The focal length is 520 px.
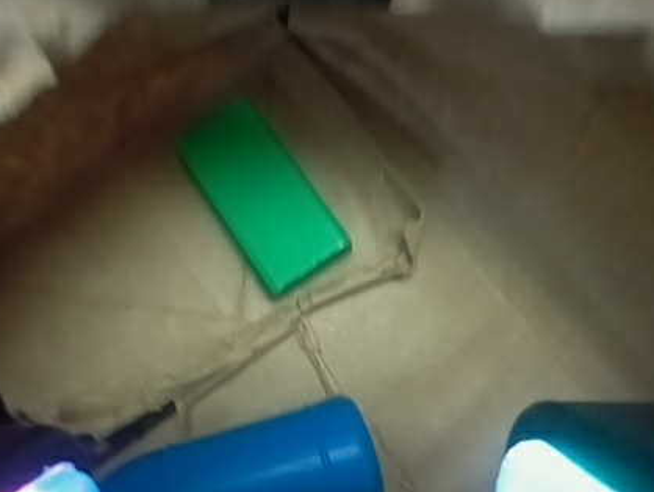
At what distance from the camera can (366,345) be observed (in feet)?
0.552

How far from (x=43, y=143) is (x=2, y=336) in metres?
0.067

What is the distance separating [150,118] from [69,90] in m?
0.028

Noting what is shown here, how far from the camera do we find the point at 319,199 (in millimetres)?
165

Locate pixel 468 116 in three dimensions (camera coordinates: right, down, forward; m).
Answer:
(0.045, -0.041, 0.170)

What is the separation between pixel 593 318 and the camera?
0.168 metres

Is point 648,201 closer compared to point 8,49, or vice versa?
point 8,49

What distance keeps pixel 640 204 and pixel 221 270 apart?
0.412 ft

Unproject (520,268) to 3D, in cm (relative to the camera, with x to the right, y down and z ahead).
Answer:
(6.3, 0.7, 17.2)

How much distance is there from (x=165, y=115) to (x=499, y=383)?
0.473 ft

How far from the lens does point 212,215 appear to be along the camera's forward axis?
0.174m

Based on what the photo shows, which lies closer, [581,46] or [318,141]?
[581,46]

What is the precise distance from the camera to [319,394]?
0.164 meters

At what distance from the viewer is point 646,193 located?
14.4 centimetres

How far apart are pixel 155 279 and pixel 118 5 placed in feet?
0.324

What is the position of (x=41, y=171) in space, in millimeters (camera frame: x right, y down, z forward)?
(-98, -26, 170)

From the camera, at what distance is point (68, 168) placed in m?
0.173

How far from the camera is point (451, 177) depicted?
17.6 cm

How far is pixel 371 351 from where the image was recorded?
168mm

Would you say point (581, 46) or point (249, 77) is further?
point (249, 77)
